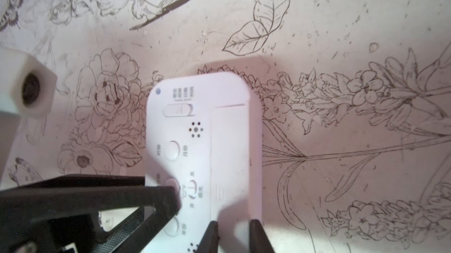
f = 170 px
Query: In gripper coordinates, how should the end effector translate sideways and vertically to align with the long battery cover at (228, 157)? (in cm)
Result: left by 0.3cm and up by 3.5cm
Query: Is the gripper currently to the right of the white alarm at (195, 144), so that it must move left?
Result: yep
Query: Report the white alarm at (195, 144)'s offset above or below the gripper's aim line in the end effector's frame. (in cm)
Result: up by 3.7cm
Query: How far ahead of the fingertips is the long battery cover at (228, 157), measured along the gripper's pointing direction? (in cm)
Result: 1.9cm
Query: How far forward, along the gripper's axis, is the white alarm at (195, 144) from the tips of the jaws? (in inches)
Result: 1.1in
